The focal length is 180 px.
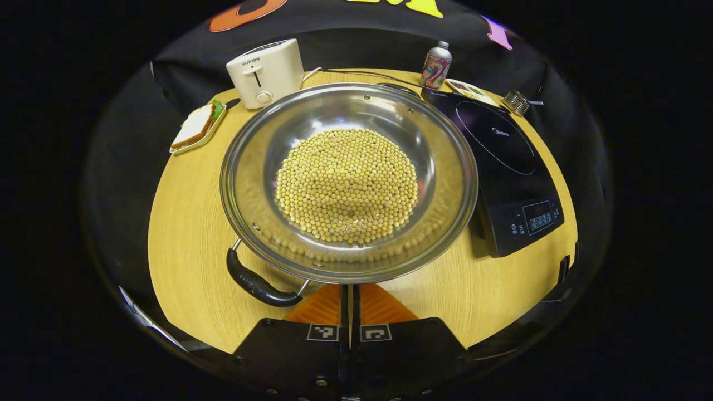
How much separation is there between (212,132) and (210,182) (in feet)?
0.490

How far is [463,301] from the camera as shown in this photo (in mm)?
169

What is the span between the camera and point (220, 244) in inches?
7.32

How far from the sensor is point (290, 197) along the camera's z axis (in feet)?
0.655

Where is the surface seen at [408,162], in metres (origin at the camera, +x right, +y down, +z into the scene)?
(0.069, -0.060, 0.222)

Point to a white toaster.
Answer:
(266, 72)

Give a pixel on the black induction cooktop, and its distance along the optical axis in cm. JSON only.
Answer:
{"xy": [501, 161], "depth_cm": 19.3}

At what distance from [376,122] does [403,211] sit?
15.0 cm

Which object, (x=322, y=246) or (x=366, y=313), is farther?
(x=322, y=246)

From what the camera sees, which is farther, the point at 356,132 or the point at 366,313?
the point at 356,132

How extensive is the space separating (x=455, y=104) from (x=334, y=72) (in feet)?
1.150

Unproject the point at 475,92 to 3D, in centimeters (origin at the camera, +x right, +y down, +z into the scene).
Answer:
(37.3, -39.2, 35.4)

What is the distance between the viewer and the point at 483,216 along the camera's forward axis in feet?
0.562

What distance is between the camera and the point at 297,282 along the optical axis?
0.176m

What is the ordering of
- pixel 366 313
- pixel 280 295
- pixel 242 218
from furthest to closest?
pixel 242 218 → pixel 280 295 → pixel 366 313

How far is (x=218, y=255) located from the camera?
0.587 ft

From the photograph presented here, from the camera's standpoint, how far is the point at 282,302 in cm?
10.7

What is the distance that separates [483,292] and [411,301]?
4.50 inches

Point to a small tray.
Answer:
[210,134]

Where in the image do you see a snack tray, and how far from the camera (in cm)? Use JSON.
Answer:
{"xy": [470, 89], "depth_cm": 35.8}

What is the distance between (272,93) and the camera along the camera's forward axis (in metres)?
0.264

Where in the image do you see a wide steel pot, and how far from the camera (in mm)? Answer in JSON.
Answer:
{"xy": [253, 150], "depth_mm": 177}

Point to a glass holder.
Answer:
[515,102]
